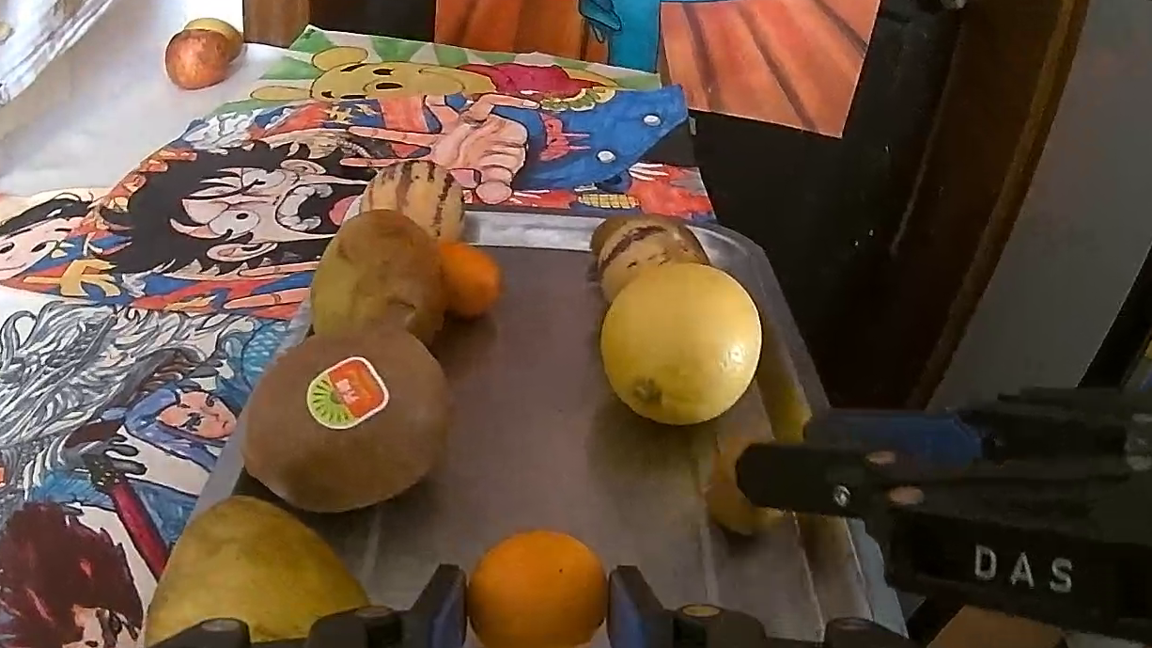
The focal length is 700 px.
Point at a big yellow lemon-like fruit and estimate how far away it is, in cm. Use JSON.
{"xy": [679, 339], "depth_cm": 21.6}
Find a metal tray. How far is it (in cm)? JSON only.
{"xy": [543, 450], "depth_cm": 23.2}
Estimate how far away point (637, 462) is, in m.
0.231
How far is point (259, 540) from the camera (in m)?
0.135
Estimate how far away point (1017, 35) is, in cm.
60.8
